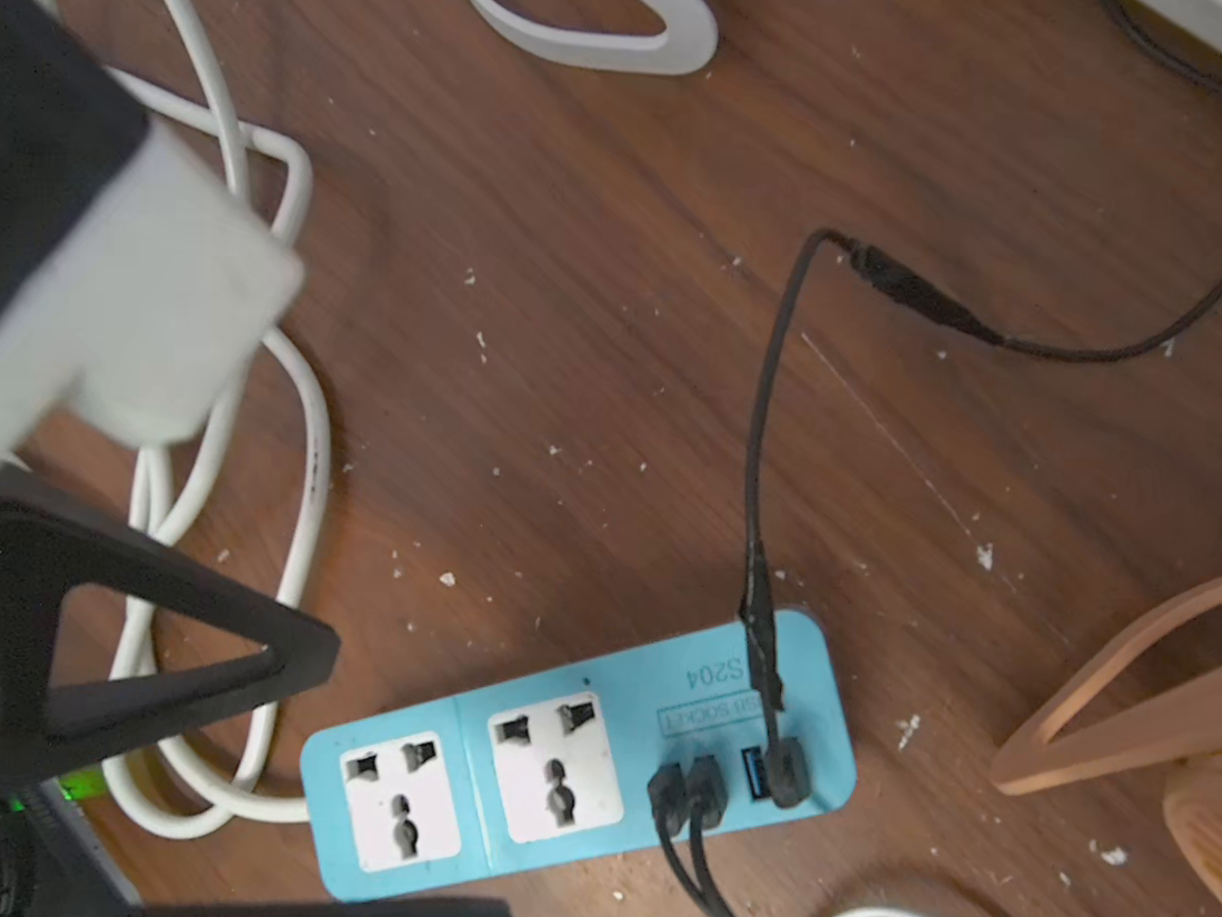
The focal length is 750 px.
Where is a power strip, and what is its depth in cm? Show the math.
Position in the image: (496, 781)
Opposite edges: (313, 828), (839, 703)
Apparent size = √((839 − 313)² + (828 − 703)²) = 541 px
Physical size ≈ 15.3 cm
Distance = focal length × physical size ÷ apparent size = 750 × 15.3 ÷ 541 = 21.2 cm
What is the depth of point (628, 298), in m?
0.232
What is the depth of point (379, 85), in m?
0.258
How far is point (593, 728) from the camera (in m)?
0.198
